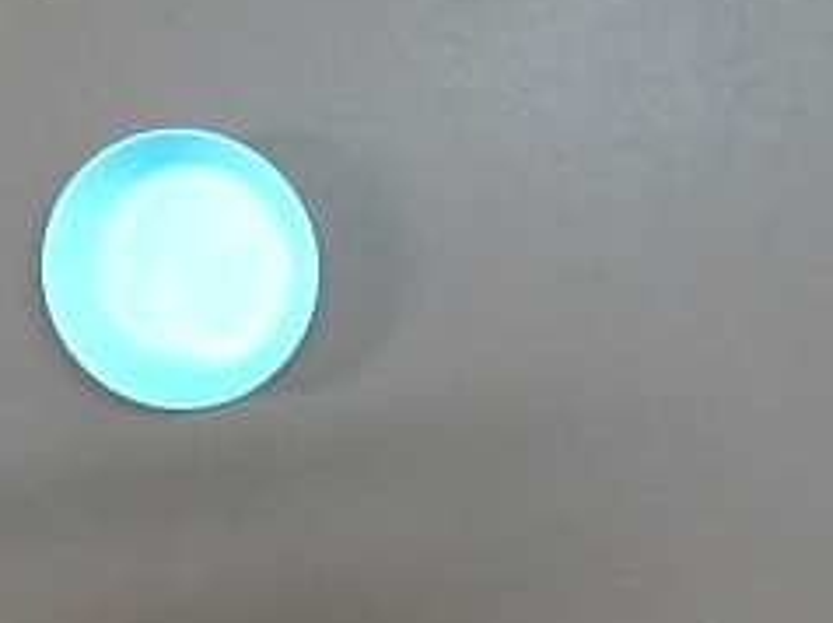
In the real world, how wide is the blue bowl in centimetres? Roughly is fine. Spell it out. twelve centimetres
